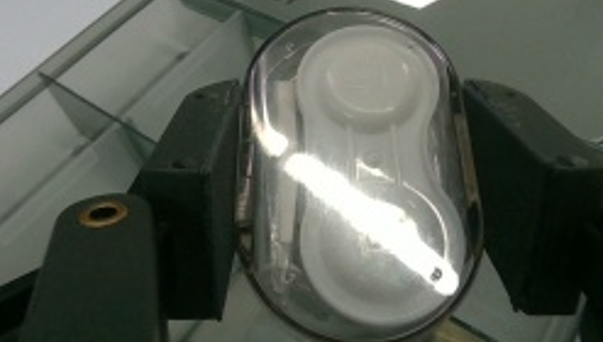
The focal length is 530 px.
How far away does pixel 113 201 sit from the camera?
0.247 ft

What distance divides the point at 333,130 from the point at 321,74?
10 mm

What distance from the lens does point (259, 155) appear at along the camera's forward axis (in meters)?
0.096

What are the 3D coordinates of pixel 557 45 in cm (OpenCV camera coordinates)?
(11.2, -5.5, 22.4)

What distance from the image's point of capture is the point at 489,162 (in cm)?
9.0

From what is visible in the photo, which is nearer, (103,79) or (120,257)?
(120,257)

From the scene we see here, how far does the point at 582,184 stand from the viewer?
0.239ft

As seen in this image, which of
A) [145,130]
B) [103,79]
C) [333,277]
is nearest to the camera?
[333,277]

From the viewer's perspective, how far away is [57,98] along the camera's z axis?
20.0 centimetres

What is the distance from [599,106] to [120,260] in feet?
0.659

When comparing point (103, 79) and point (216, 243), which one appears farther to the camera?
point (103, 79)

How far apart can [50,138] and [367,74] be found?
0.156 metres

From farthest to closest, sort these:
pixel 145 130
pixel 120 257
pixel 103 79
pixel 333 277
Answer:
pixel 103 79
pixel 145 130
pixel 333 277
pixel 120 257

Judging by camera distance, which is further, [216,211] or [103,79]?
[103,79]

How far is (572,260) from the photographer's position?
78mm

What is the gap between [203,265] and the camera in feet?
0.260

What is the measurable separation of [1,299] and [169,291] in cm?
2.1

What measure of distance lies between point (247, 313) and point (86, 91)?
10.7 cm

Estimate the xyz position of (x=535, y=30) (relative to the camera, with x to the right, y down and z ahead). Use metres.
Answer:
(0.105, -0.063, 0.231)

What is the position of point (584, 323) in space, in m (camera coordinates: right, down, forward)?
(0.041, 0.022, 0.077)

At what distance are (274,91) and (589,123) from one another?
155 millimetres

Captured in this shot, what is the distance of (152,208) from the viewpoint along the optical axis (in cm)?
7.7

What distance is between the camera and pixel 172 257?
0.079 meters
